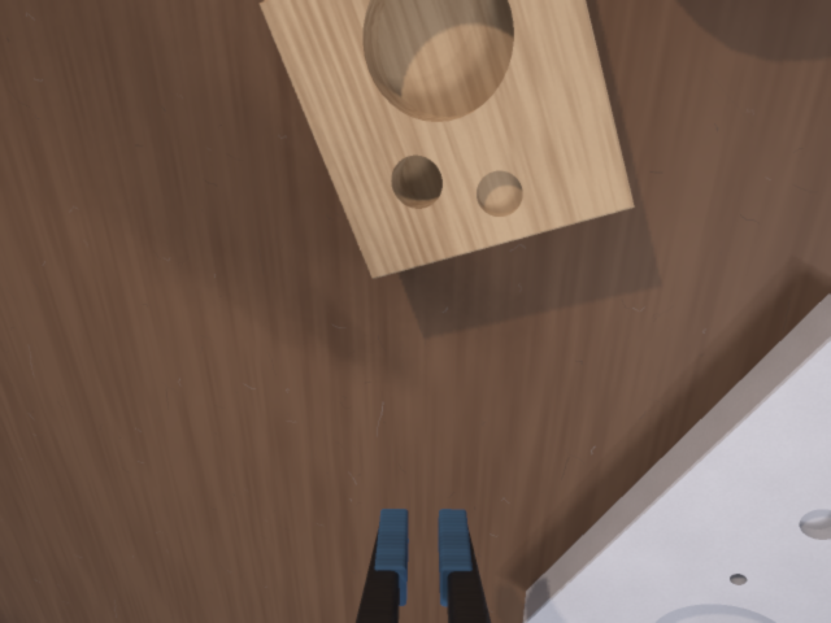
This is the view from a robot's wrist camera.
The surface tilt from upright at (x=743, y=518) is 90 deg.
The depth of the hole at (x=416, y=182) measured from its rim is 0.01 metres.
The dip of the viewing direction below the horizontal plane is 61 deg.
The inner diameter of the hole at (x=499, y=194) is 0.01 metres.
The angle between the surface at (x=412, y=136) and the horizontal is 0 deg.
